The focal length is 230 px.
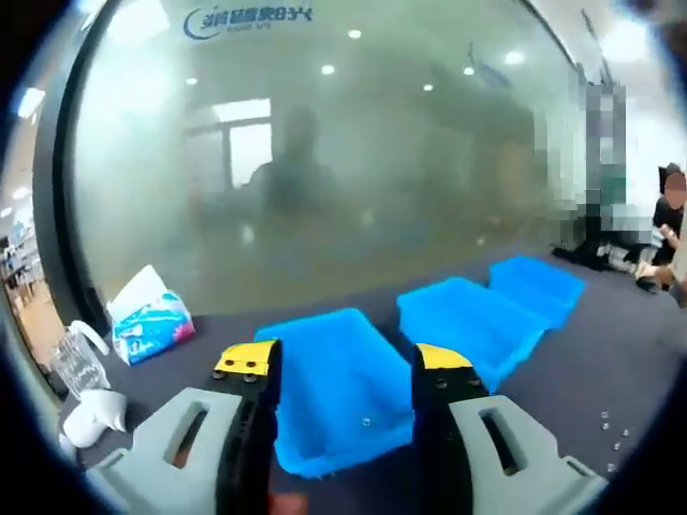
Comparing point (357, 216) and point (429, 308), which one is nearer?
point (429, 308)

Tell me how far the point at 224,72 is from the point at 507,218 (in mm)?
755

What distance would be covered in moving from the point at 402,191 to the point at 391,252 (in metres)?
0.118

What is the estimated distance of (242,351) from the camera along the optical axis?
0.279ft

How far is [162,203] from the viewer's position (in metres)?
0.260

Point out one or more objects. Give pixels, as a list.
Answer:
- glass wall (344, 161)
- plastic bottle (71, 367)
- tissue pack (150, 319)

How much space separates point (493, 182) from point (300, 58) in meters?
0.525

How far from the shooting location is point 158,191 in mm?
252

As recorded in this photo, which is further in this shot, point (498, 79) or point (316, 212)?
point (498, 79)

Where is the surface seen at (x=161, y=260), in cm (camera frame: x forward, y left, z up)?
(28.1, 31.3, -1.9)

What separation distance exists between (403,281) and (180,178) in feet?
1.415

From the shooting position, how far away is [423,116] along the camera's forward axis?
37.4cm

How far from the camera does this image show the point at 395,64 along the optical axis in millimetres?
322

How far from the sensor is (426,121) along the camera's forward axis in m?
0.380

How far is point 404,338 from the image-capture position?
0.897 ft

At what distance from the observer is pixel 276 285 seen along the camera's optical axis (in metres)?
0.370

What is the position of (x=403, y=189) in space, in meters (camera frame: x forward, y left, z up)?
(0.403, -0.097, 0.110)

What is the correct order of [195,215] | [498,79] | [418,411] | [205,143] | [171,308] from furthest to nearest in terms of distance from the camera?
1. [498,79]
2. [195,215]
3. [205,143]
4. [171,308]
5. [418,411]
